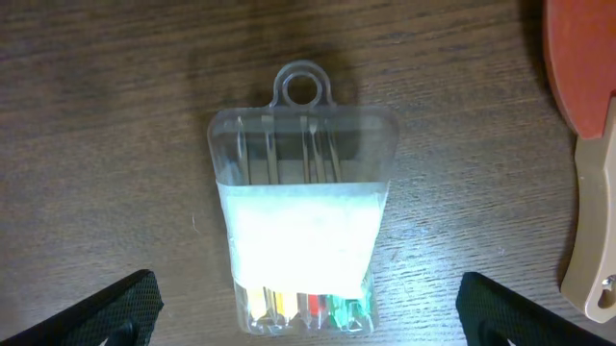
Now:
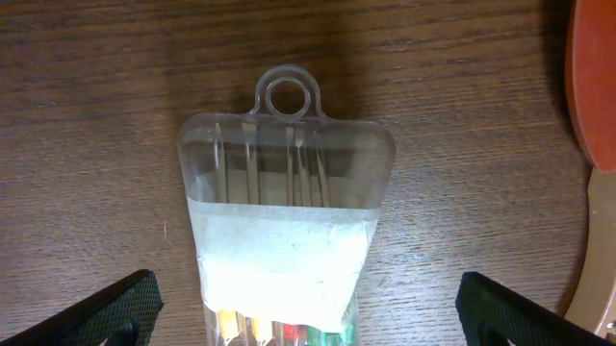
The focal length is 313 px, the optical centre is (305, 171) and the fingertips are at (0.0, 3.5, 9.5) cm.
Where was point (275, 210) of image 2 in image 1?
[298, 189]
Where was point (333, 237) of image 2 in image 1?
[350, 209]
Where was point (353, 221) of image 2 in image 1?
[367, 193]
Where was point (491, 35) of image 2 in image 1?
[476, 23]
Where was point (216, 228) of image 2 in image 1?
[246, 208]
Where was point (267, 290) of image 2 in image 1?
[292, 263]
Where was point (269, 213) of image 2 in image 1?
[293, 192]
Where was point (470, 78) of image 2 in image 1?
[460, 63]
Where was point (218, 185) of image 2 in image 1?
[242, 172]
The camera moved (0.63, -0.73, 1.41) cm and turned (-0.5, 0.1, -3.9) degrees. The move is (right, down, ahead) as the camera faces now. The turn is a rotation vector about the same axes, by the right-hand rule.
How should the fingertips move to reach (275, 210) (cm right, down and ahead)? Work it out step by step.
Same point in image 1: (298, 189)
Lens distortion: small
Without the rotation = (298, 189) rotated by (0.5, -0.1, 3.9) degrees = (296, 186)
Parallax in y = 186 − 210 = -24 px
Pixels from centre = 186 − 171 = 15 px
Depth = (focal length × move down − pixels from centre × move ahead) ÷ parallax = (313 × (-0.73) − 15 × 1.41) ÷ (-24) = (-228.49 − 21.15) ÷ (-24) = -249.64 ÷ (-24) = 10.4 cm
Right of the camera = (x − centre x) × depth ÷ focal length = (275 − 305) × 10.4 ÷ 313 = -1.0 cm
Down from the camera = (y − centre y) × depth ÷ focal length = (210 − 171) × 10.4 ÷ 313 = 1.3 cm
Offset = (right, down, depth) − fingertips = (-1.0, 1.3, 10.4) − (0.0, 3.5, 9.5) = (-1.0, -2.2, 0.9) cm
If I closed now, would that point be between the fingertips? no
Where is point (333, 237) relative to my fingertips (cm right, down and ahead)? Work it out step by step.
Same point in image 1: (350, 209)
Lens distortion: small
Without the rotation = (350, 209) rotated by (0.5, -0.1, 3.9) degrees = (347, 209)
Parallax in y = 209 − 237 = -28 px
Pixels from centre = 209 − 171 = 38 px
Depth = (focal length × move down − pixels from centre × move ahead) ÷ parallax = (313 × (-0.73) − 38 × 1.41) ÷ (-28) = (-228.49 − 53.58) ÷ (-28) = -282.07 ÷ (-28) = 10.1 cm
Right of the camera = (x − centre x) × depth ÷ focal length = (333 − 305) × 10.1 ÷ 313 = 0.9 cm
Down from the camera = (y − centre y) × depth ÷ focal length = (237 − 171) × 10.1 ÷ 313 = 2.1 cm
Offset = (right, down, depth) − fingertips = (0.9, 2.1, 10.1) − (0.0, 3.5, 9.5) = (0.9, -1.4, 0.6) cm
If I closed now, would that point be between the fingertips? maybe
